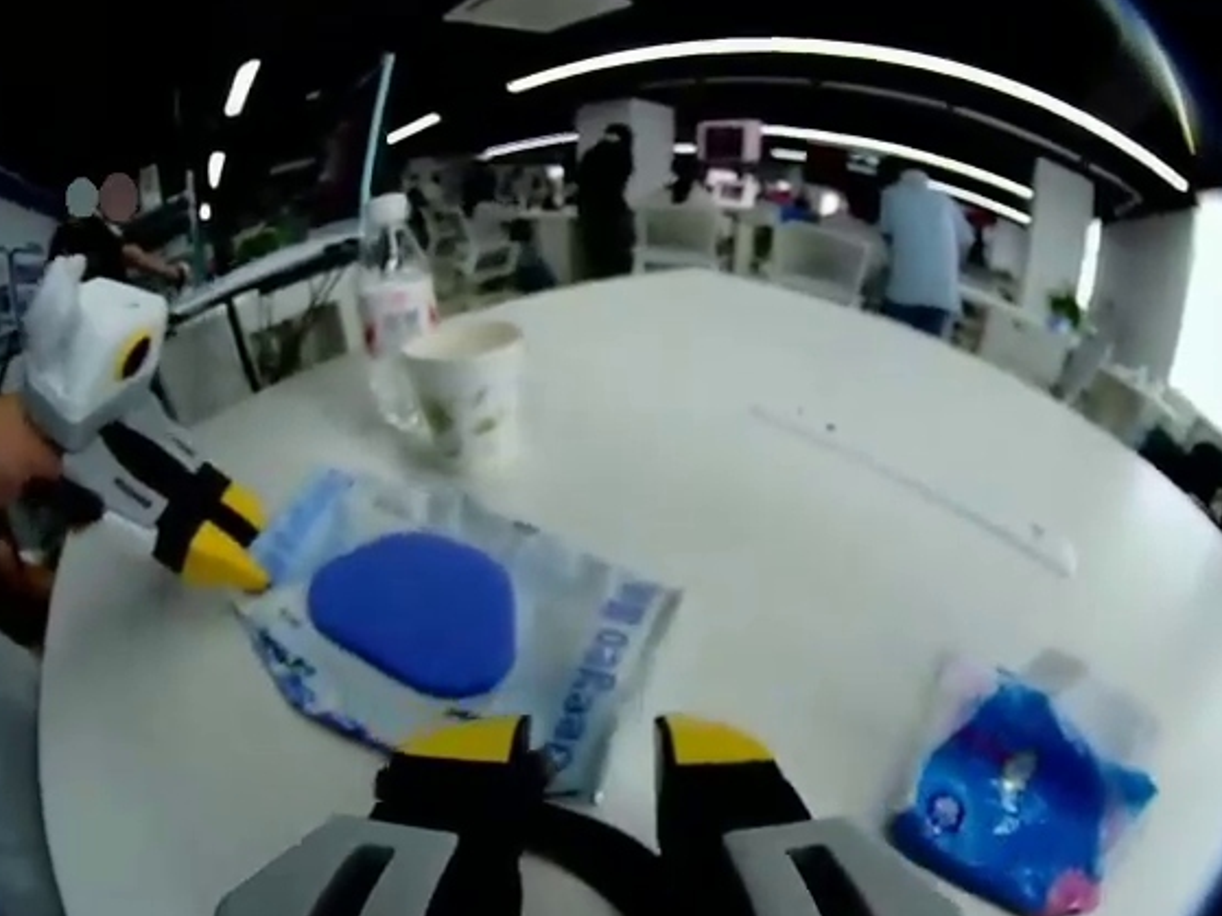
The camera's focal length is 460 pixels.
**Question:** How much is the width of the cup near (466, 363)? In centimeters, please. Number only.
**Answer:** 5.8

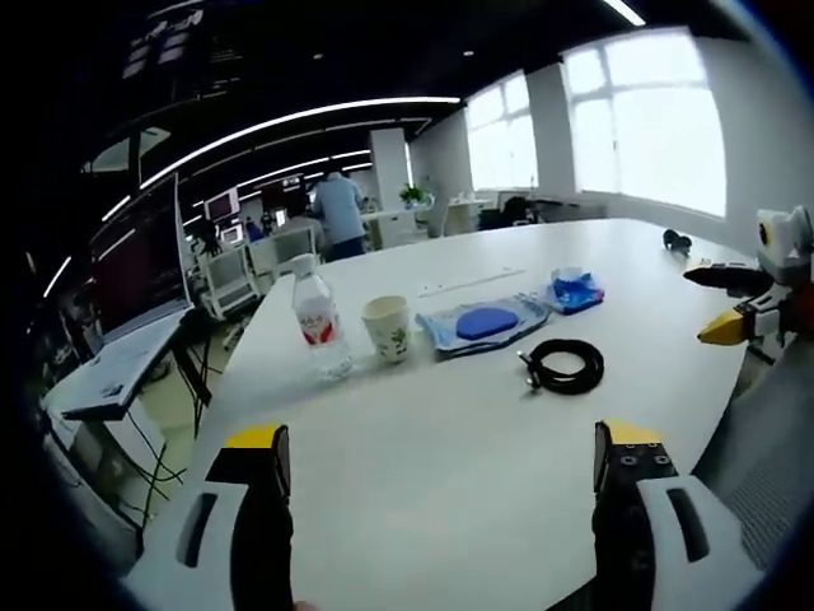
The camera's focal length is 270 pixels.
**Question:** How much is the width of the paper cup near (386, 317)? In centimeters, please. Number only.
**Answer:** 5.8

